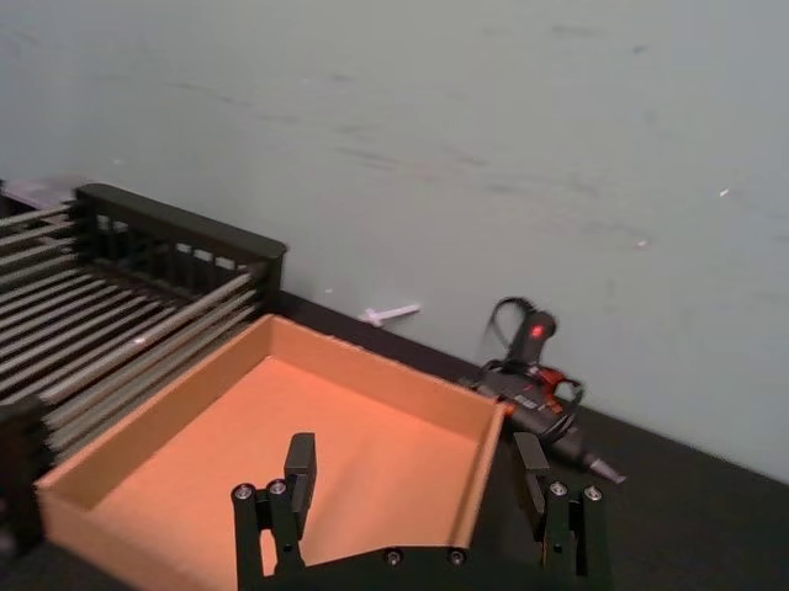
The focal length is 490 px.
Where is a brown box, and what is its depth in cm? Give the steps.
Position in the image: (138, 504)
Edge pixels: (40, 491), (499, 406)
Apparent size = √((499 − 40)² + (491 − 406)²) = 467 px
True size ≈ 27.5 cm
Depth = focal length × true size / apparent size = 490 × 27.5 / 467 = 28.9 cm
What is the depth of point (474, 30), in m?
0.365
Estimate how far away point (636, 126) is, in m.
0.349
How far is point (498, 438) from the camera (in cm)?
37.8
